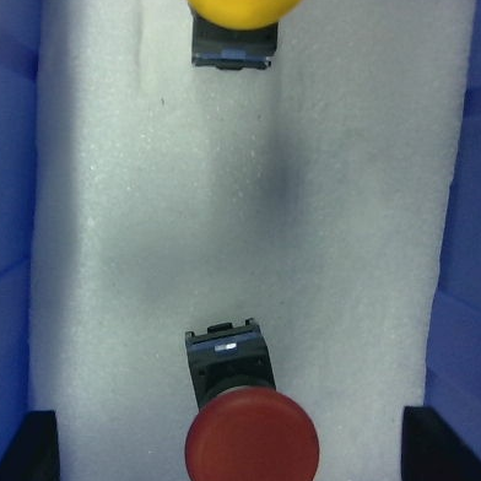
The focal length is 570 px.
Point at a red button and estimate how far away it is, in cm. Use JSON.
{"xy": [253, 446], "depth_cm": 16.0}
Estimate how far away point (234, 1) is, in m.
0.15
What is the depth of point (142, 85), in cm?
22.3
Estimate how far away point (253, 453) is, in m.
0.16
